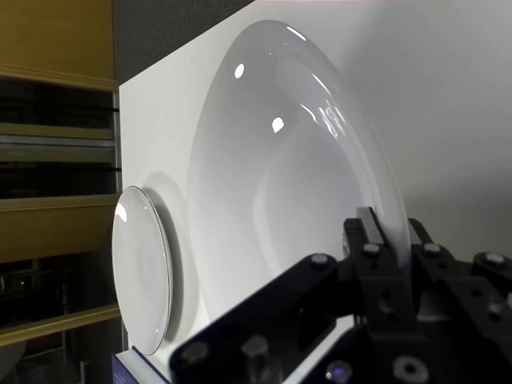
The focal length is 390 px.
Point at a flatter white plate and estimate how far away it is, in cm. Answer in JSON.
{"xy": [142, 262], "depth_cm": 57.2}
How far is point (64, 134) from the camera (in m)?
2.507
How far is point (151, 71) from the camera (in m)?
0.556
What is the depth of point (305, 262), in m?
0.121
